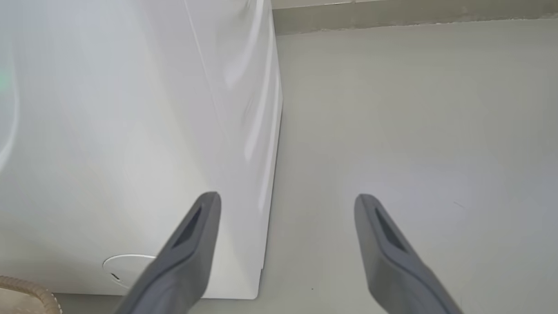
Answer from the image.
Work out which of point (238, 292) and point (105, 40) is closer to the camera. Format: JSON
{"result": "point (105, 40)"}
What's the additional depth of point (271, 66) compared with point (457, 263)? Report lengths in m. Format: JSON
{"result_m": 0.122}
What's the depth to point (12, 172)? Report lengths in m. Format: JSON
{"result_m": 0.253}
